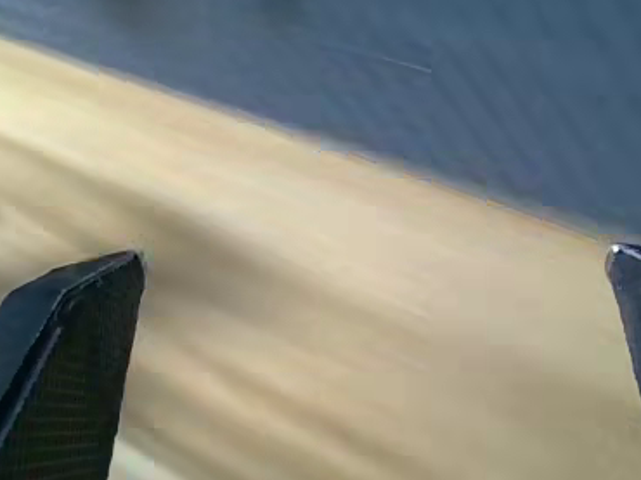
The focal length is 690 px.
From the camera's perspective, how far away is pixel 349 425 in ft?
1.066

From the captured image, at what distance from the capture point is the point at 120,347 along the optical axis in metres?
0.091

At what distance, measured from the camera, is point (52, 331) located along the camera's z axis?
2.79 inches

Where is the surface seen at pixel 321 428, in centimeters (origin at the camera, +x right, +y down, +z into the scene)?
(0.0, 8.9, 32.4)

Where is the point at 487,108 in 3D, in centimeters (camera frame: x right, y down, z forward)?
(9.9, -7.8, 40.6)

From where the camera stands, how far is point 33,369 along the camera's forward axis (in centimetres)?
6.7

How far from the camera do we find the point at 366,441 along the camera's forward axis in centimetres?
31.8

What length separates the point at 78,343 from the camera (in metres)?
0.076

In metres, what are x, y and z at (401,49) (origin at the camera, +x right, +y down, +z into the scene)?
(0.049, -0.116, 0.413)

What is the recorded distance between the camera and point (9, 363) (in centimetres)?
6.6

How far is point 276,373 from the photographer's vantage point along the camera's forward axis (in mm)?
349

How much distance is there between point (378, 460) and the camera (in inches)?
12.23
